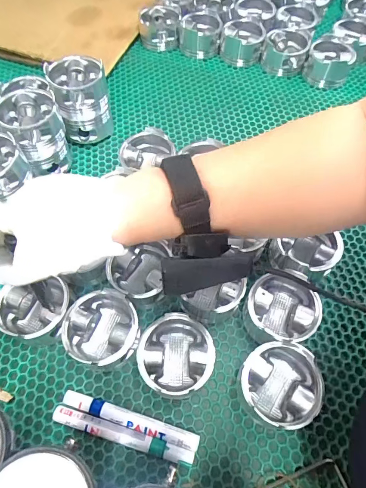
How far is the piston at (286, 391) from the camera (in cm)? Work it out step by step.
Edge pixels: (279, 341), (280, 428)
True size across the line of sight ≈ 9.0 cm
Size in the image = √((280 - 279)² + (428 - 341)²) = 87 px
Focal length ≈ 340 px
Depth = focal length · true size / size in the image = 340 · 9.0 / 87 = 35.2 cm
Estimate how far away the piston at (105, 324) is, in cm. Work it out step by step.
Edge pixels: (104, 289), (104, 369)
True size across the line of sight ≈ 8.9 cm
Size in the image = 369 - 289 = 80 px
Depth = focal length · true size / size in the image = 340 · 8.9 / 80 = 37.8 cm
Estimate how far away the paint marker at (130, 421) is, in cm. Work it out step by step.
Edge pixels: (63, 396), (199, 444)
True size across the line of sight ≈ 14.6 cm
Size in the image = √((199 - 63)² + (444 - 396)²) = 144 px
Depth = focal length · true size / size in the image = 340 · 14.6 / 144 = 34.5 cm
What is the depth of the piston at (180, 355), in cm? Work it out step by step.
Edge pixels: (176, 312), (177, 398)
True size across the line of sight ≈ 9.2 cm
Size in the image = √((177 - 176)² + (398 - 312)²) = 86 px
Depth = focal length · true size / size in the image = 340 · 9.2 / 86 = 36.4 cm
